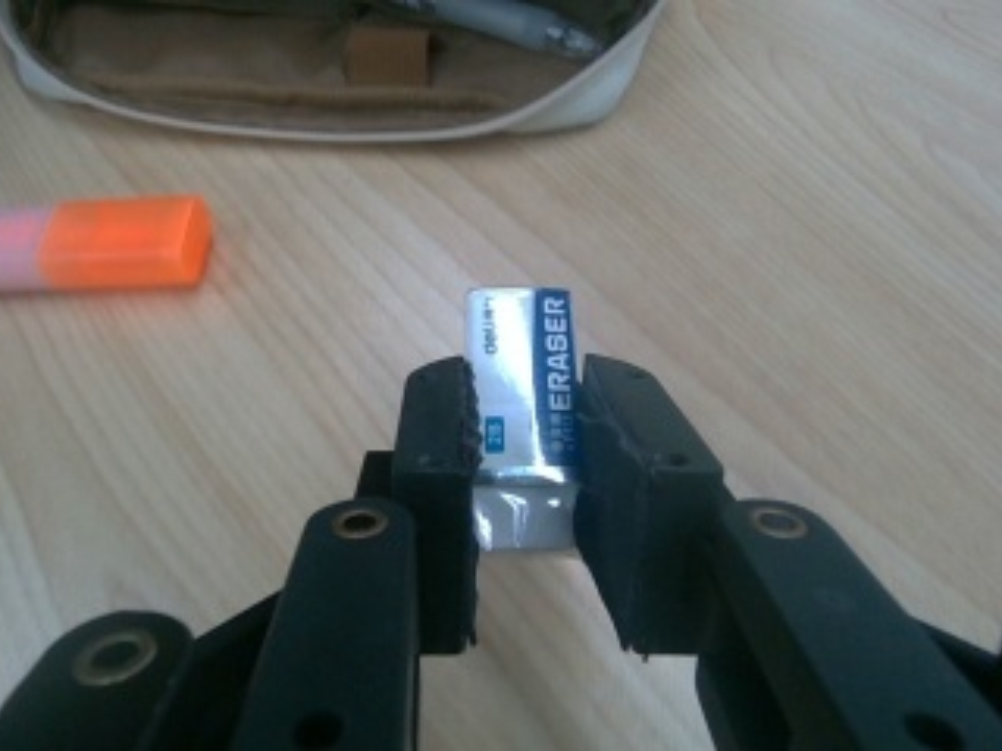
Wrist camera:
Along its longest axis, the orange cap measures 4.2 cm.
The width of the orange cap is 2.3 cm.
